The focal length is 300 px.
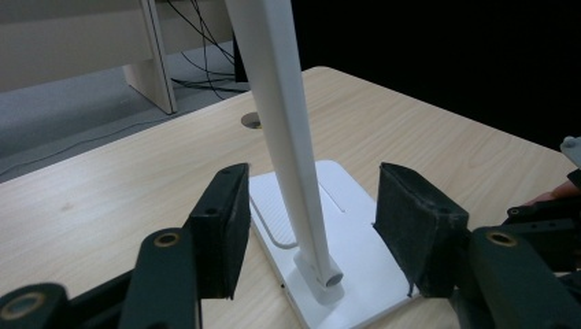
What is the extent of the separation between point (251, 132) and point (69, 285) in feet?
0.85

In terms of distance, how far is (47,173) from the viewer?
1.091ft

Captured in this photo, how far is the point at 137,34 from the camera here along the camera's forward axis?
4.517 feet

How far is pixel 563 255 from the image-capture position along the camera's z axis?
7.68 inches

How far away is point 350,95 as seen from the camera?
0.52m

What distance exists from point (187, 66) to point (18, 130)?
1048 millimetres

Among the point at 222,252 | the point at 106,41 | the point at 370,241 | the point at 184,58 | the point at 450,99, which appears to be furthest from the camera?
the point at 184,58

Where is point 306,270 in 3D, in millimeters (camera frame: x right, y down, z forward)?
(12, 80, 227)

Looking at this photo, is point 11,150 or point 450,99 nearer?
point 450,99

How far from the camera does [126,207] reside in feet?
0.98

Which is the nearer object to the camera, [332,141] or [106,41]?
[332,141]

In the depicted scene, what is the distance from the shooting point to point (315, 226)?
6.33 inches

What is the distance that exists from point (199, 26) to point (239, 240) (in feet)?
5.55

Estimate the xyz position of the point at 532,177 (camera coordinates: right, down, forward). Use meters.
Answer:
(0.296, 0.015, 0.360)

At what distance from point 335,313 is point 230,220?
6.31 inches

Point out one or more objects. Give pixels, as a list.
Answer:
- white desk lamp (292,145)

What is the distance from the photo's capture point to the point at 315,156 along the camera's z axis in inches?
14.80

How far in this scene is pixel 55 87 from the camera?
1.91m
